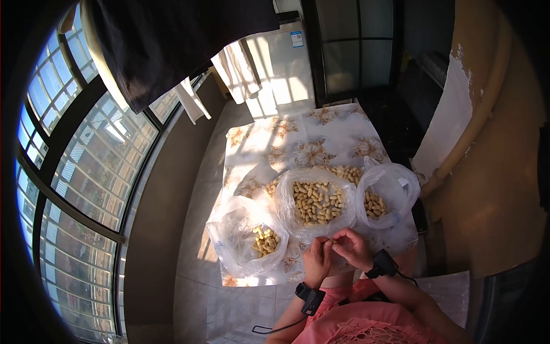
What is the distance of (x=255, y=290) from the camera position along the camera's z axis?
0.827m

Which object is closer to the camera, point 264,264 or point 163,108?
point 264,264

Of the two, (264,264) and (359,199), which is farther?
(359,199)

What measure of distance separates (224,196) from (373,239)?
488 mm

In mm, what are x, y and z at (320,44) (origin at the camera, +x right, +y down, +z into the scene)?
(241, -833, 949)

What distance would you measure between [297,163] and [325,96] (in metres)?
0.957

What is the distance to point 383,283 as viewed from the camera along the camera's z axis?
30.6 centimetres

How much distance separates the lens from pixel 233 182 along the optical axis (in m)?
0.611

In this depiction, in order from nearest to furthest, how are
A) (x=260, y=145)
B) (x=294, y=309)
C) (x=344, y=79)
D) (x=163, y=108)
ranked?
1. (x=294, y=309)
2. (x=260, y=145)
3. (x=344, y=79)
4. (x=163, y=108)

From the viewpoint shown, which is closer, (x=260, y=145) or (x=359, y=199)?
(x=359, y=199)

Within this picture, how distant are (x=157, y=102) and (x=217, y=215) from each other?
1471mm

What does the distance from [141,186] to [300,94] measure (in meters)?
1.312

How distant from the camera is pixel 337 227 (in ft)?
1.387

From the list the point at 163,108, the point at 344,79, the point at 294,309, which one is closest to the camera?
the point at 294,309

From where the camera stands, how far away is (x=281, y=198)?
0.455 m

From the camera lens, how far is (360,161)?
551 mm

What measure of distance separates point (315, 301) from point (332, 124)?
60.7 cm

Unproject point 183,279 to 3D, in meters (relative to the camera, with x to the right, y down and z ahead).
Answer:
(-0.728, 0.798, 0.922)

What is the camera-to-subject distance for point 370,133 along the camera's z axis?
0.608 meters

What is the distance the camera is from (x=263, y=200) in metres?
0.547

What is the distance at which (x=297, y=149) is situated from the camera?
0.632 m

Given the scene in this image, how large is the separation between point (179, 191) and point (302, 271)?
1117 millimetres

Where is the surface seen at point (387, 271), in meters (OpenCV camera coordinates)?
(0.232, 0.234, 0.295)
